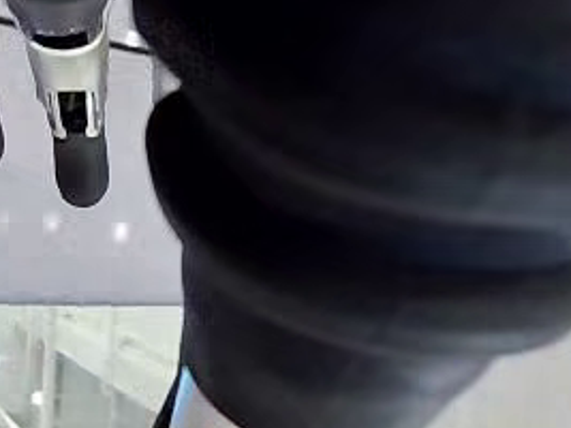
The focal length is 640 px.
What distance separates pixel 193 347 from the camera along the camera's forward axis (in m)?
0.104

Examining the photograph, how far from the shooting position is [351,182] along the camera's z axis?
6.7cm

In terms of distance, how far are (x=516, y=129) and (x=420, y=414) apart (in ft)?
0.174

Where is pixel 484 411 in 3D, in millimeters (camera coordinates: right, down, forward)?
(254, 263, 889)

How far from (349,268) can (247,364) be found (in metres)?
0.029

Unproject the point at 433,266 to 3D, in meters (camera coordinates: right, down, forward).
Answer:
(0.016, 0.006, 0.075)

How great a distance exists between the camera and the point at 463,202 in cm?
6.9

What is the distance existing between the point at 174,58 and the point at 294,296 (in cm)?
3.0

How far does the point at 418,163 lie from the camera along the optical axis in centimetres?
6.5

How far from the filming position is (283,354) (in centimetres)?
8.8

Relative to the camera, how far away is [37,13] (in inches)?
4.52

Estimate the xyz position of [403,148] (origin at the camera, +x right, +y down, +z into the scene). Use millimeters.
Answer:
(10, -6, 64)

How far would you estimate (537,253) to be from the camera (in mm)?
81

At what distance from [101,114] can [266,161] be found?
119 mm

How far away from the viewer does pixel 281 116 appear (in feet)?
0.210

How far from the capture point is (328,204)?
0.071 meters

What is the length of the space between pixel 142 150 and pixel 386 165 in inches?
18.98
